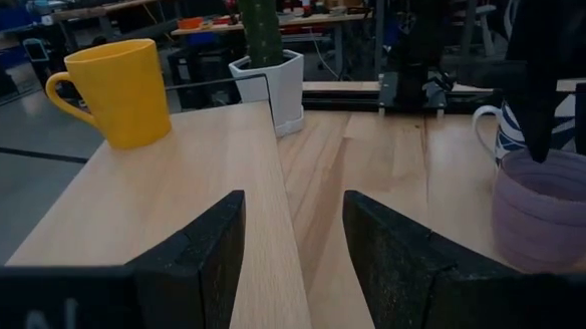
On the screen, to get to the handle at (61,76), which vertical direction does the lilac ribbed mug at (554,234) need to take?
Up
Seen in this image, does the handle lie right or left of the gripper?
Left
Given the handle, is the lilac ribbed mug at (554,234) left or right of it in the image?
Right
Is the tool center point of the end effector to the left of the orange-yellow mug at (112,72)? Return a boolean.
False
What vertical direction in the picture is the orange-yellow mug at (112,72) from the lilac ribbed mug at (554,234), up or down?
Up
